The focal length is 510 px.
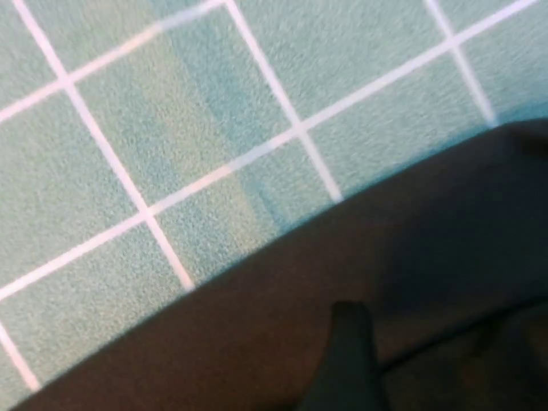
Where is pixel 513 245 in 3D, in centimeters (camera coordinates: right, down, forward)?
(6.3, 1.0, 13.4)

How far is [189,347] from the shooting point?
133 millimetres

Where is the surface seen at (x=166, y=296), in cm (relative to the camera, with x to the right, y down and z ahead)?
(-2.7, 2.3, 13.1)

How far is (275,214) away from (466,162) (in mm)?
51

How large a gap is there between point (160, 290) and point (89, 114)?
1.83 inches

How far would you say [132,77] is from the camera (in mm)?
127

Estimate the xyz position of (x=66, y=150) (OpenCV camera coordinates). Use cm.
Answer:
(-5.0, -1.3, 12.7)

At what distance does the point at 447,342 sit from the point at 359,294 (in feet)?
0.086

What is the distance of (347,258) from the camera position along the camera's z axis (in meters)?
0.133

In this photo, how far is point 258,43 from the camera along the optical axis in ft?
0.425

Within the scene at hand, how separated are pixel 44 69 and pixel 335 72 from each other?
0.071 m

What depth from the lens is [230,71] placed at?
0.424 feet

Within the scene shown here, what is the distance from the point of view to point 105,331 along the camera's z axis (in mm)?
131

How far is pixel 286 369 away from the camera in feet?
0.439

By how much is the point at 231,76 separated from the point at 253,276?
5.1 centimetres

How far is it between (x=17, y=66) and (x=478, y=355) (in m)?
0.135

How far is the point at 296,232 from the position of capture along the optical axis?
0.133 m

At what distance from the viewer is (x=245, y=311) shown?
0.133m
